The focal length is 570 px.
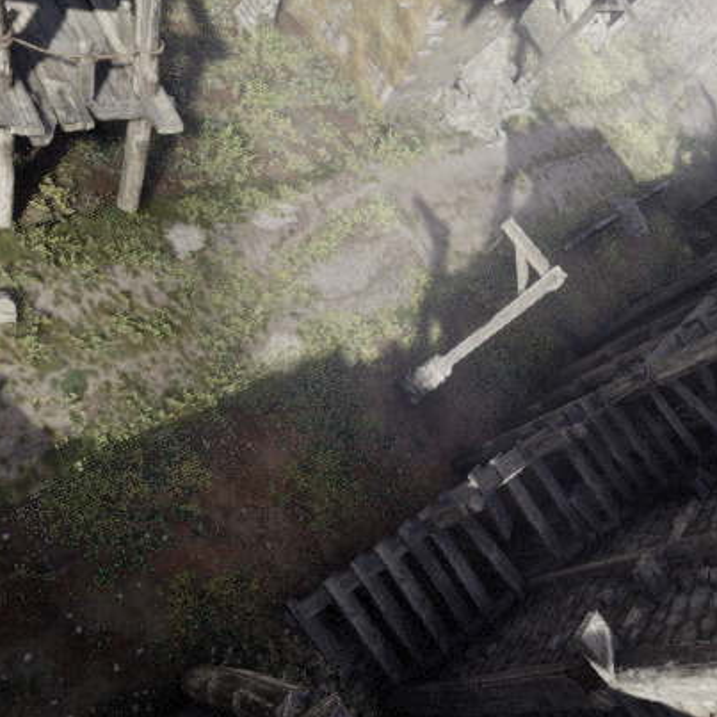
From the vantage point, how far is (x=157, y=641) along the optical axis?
8.58 meters

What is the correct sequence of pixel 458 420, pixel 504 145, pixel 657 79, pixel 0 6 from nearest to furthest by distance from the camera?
pixel 0 6 < pixel 458 420 < pixel 504 145 < pixel 657 79

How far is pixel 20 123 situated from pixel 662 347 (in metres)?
11.5

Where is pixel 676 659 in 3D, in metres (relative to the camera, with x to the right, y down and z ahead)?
(3.39, 3.21, 5.70)

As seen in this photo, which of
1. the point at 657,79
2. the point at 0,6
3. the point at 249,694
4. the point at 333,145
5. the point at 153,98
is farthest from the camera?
the point at 657,79

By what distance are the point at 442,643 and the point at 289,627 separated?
9.09 ft

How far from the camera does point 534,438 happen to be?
1054 centimetres

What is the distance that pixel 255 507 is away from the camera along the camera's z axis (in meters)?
10.7

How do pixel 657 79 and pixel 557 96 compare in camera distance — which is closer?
pixel 557 96

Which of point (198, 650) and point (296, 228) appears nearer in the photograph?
point (198, 650)

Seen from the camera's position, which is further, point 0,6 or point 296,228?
point 296,228

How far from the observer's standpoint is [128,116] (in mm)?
10872

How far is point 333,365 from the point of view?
13.4m

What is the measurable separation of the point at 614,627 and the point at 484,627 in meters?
3.11

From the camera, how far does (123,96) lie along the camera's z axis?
422 inches

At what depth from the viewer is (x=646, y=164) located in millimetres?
27087

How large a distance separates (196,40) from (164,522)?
14.0m

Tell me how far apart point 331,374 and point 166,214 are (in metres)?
5.10

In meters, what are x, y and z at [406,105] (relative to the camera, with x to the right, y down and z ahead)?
(1.60, -8.25, 20.39)

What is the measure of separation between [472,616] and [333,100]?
15.3 m

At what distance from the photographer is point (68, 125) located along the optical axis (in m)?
9.86

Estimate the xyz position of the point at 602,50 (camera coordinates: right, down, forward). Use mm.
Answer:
(11968, -14817, 30457)

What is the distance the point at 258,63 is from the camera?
1813 centimetres
